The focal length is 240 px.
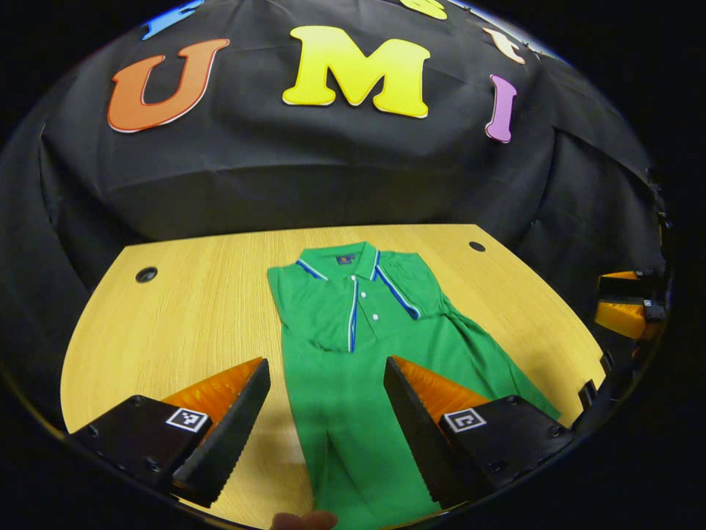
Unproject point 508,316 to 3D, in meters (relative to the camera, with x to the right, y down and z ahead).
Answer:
(0.307, 0.111, 0.378)

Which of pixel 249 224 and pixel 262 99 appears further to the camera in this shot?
pixel 249 224

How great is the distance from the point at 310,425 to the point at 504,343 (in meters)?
0.332

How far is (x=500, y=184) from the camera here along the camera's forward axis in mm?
650

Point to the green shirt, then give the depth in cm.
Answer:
(363, 353), 28.7 cm

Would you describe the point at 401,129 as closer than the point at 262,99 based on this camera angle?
No

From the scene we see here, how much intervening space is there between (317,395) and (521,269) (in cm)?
62.2

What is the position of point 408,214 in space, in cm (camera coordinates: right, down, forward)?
(15.9, -16.1, 64.0)

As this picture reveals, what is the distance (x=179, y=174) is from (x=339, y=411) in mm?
571

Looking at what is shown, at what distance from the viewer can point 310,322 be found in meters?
0.321

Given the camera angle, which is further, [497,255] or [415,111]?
[497,255]

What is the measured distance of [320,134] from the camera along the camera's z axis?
43.3 cm

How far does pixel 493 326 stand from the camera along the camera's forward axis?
1.162 ft

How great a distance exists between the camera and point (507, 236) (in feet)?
2.654

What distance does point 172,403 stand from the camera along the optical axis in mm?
65

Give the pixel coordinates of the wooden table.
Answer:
(194, 316)

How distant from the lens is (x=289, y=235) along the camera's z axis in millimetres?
535

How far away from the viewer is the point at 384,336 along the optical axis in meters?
0.315

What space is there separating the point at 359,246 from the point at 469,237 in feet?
1.229
